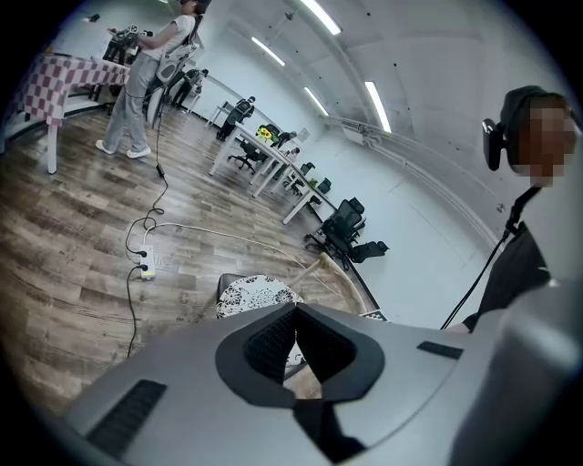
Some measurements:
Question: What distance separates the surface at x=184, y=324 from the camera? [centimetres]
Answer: About 51.4 cm

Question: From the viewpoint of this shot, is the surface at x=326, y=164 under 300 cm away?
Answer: No

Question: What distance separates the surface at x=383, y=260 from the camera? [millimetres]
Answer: About 2826 mm

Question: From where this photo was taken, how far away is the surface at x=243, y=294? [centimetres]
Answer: About 47.1 cm

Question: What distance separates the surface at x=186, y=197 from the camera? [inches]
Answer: About 42.8 in

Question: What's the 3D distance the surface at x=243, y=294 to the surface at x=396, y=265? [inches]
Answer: About 129.0 in

